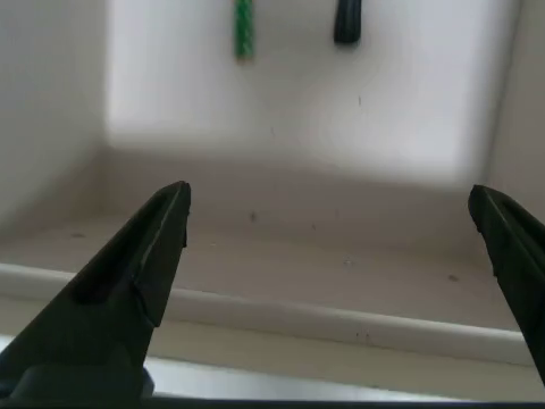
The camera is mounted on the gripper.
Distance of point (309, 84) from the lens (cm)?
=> 32.8 centimeters
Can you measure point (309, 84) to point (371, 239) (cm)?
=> 15.0 centimeters
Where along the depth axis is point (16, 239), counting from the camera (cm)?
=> 25.1 centimeters
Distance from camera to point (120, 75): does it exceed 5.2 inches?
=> yep
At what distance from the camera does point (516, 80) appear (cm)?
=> 27.7 centimeters
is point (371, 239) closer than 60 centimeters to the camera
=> yep
